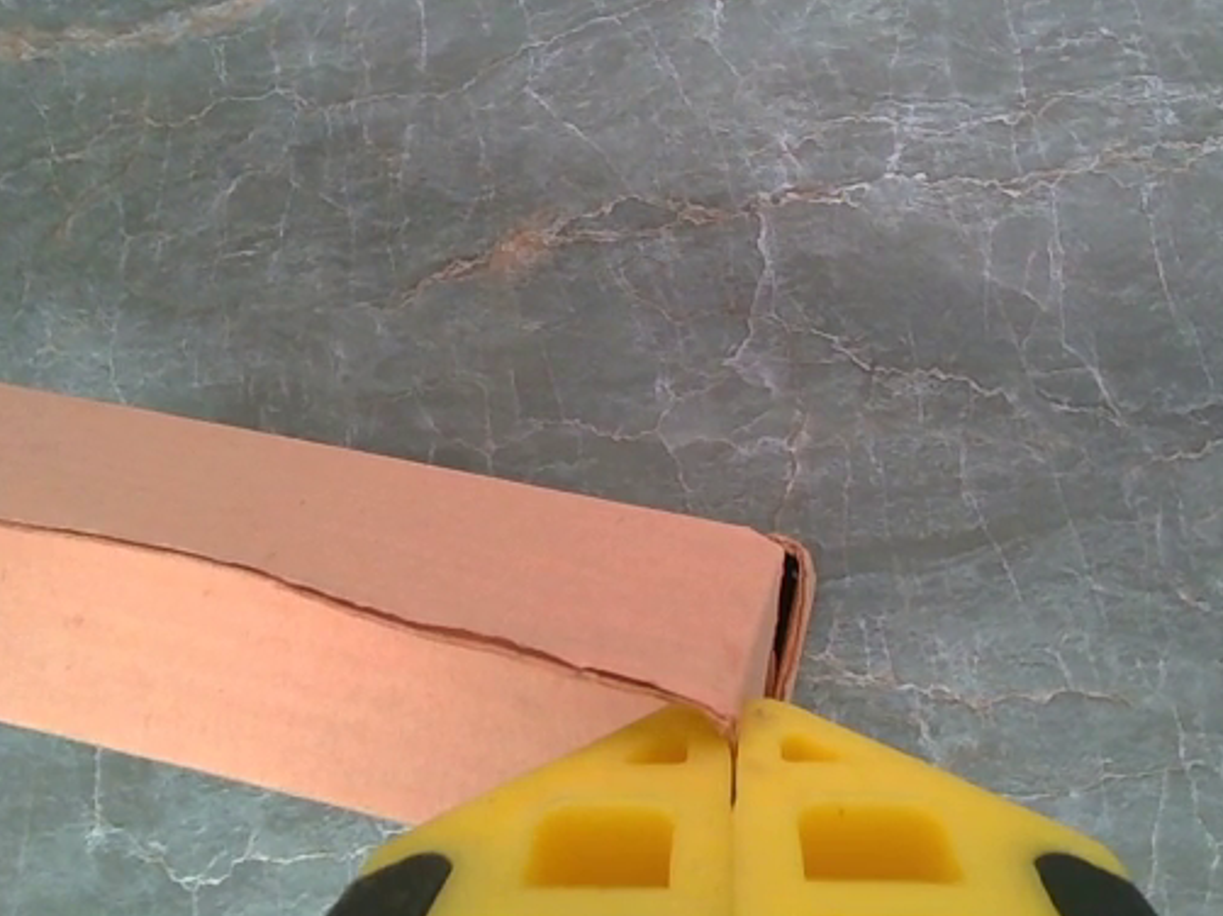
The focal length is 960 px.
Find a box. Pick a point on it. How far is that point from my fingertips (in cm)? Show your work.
Where the fingertips would meet: pixel (742, 747), depth ≈ 9.3 cm
Box: pixel (356, 629), depth ≈ 9.8 cm
Ahead = object depth - fingertip depth = 9.8 - 9.3 = 0.5 cm
Right of the fingertips ≈ -4.0 cm
Down from the fingertips ≈ -1.0 cm
Straight-line distance = √(ahead² + right² + down²) = √(0.5² + (-4.0)² + (-1.0)²) = 4.2 cm
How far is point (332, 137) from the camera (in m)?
0.251
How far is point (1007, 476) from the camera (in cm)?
21.6
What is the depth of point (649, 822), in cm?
7.1
